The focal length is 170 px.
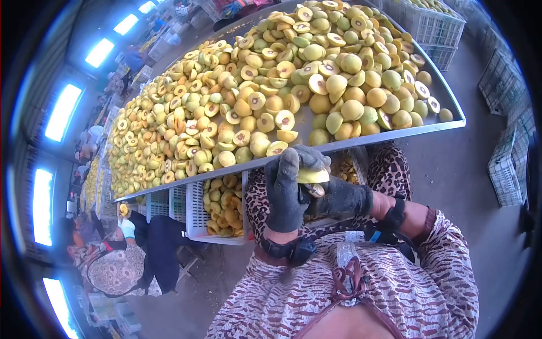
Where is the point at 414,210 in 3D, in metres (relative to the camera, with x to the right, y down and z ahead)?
(0.246, 0.063, 0.231)

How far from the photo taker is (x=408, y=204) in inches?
9.63

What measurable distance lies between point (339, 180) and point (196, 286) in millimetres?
1239

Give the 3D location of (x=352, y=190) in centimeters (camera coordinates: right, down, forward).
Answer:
(12.9, 2.7, 27.7)

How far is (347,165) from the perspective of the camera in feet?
2.597

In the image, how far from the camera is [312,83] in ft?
1.424

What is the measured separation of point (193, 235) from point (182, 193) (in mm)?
321

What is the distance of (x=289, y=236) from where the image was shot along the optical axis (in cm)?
29.7

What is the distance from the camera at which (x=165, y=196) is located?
1.136 meters

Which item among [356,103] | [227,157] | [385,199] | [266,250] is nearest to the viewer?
[385,199]

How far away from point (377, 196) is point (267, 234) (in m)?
0.206

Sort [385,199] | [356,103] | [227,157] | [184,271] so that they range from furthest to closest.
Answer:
1. [184,271]
2. [227,157]
3. [356,103]
4. [385,199]

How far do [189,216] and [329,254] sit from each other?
69.6 centimetres

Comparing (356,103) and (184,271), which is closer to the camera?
(356,103)

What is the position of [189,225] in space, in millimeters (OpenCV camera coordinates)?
(-424, 247, 745)

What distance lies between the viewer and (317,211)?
0.291 metres

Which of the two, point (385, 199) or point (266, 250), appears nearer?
point (385, 199)

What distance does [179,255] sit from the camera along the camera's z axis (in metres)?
1.134

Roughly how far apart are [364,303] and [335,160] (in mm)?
766

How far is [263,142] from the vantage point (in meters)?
0.506

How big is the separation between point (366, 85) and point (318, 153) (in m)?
0.329

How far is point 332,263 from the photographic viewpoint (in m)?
0.285

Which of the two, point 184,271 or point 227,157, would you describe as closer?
point 227,157
